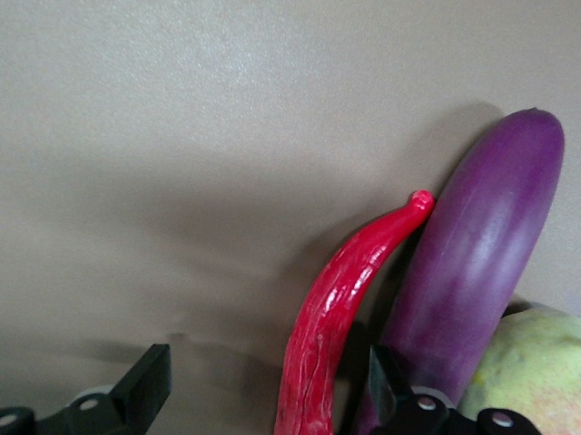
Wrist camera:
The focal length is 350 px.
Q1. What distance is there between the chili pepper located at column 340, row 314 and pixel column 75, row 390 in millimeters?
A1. Around 125 mm, point to point.

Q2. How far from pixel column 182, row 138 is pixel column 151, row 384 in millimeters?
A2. Approximately 95 mm.

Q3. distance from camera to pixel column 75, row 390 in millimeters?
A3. Approximately 158 mm.

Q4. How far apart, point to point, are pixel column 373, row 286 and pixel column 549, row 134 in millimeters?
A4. Roughly 91 mm.

